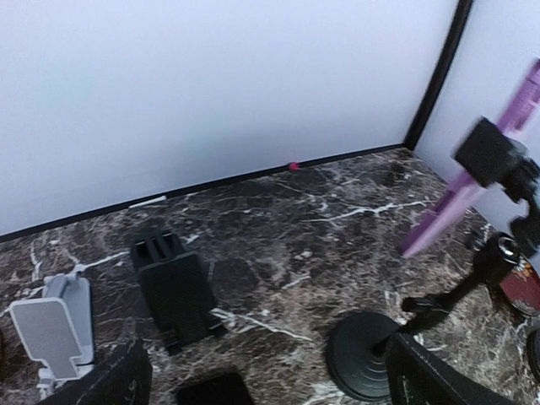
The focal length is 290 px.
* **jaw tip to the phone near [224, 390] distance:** 0.21 m
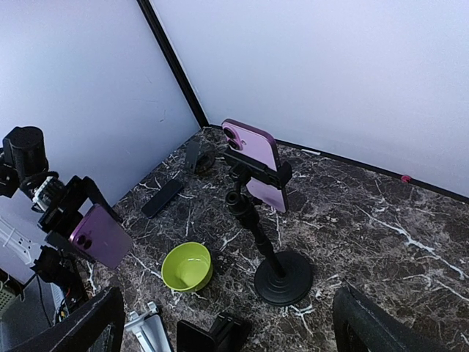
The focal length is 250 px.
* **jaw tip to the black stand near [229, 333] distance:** 0.36 m
